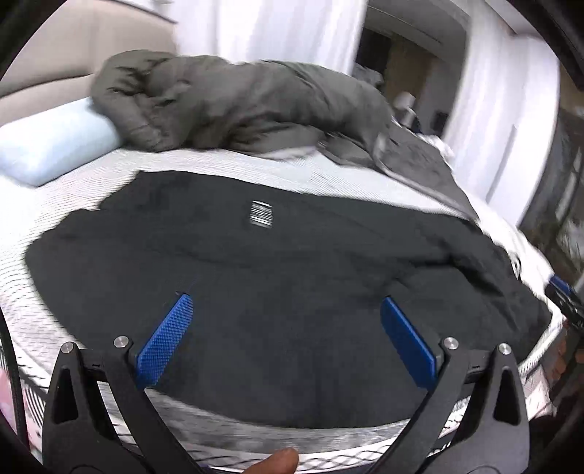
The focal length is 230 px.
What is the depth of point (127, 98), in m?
0.507
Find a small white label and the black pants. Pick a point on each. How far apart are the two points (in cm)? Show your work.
Small white label: at (261, 214), depth ~ 36.7 cm
Black pants: at (277, 277), depth ~ 25.5 cm
Offset in the image plane ~ 8.6 cm
Depth offset = 36.7 - 25.5 = 11.2 cm
Distance = sqrt(offset in the image plane**2 + depth offset**2) = sqrt(8.6**2 + 11.2**2) = 14.1 cm
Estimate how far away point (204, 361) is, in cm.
14.9
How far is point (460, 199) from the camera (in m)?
0.749
